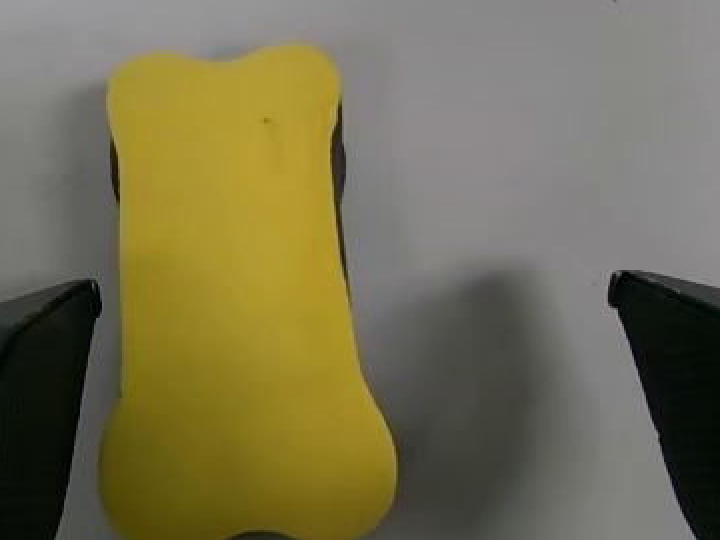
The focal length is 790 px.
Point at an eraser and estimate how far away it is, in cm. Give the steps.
Location: (245, 297)
Endpoints: (210, 60), (254, 532)
Span in pixels = √((254 − 210)² + (532 − 60)²) = 474 px
Physical span ≈ 6.1 cm
Depth = focal length × physical span ÷ span in pixels = 790 × 6.1 ÷ 474 = 10.2 cm
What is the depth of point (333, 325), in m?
0.10
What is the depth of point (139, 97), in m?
0.11
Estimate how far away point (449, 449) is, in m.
0.11
